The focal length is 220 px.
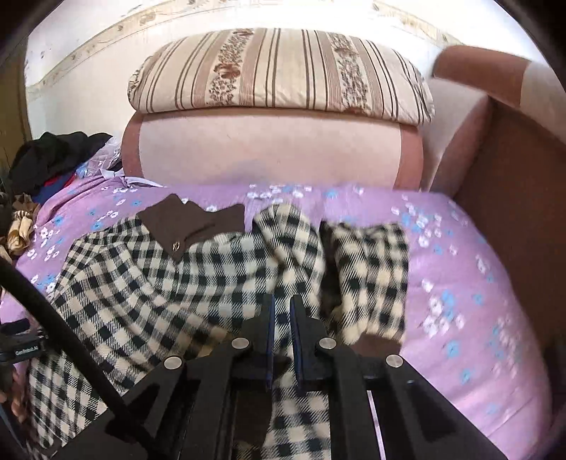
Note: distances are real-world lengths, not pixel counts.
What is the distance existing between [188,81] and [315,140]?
0.311 m

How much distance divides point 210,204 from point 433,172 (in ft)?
1.899

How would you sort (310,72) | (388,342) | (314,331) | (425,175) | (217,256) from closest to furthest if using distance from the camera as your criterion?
(314,331) < (388,342) < (217,256) < (310,72) < (425,175)

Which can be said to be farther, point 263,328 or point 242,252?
point 242,252

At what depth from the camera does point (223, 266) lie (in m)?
0.239

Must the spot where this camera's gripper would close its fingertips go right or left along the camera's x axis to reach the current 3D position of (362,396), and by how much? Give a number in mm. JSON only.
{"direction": "right", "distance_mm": 24}

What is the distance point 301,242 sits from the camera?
0.230 meters

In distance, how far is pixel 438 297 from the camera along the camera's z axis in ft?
0.769

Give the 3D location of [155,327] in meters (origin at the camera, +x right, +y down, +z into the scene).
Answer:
(-0.122, 0.085, 0.177)

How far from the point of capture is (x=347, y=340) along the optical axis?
15.5 cm

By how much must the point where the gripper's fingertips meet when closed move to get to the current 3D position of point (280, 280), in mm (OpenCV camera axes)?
(1, 1, 82)

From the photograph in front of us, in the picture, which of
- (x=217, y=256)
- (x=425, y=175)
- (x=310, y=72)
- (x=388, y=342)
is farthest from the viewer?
(x=425, y=175)

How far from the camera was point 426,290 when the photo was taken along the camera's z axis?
9.61 inches

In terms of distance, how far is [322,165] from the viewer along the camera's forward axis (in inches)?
17.86

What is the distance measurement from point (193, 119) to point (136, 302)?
0.396m

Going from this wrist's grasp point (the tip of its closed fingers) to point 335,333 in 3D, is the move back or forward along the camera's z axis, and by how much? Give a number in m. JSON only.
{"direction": "forward", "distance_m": 0.039}

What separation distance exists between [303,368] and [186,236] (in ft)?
0.798

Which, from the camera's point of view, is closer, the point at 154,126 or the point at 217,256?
the point at 217,256

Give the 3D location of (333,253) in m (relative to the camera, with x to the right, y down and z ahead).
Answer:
(0.059, 0.013, 0.229)

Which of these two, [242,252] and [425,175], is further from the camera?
[425,175]

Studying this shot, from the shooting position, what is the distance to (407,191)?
476 millimetres

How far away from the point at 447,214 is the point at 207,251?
523 millimetres

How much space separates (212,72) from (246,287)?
43.9 cm

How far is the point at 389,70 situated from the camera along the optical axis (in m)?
0.359

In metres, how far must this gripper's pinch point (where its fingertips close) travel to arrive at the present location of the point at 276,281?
0.085

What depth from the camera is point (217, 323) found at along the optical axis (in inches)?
7.53

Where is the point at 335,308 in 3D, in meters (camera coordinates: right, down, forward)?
(0.052, 0.061, 0.187)
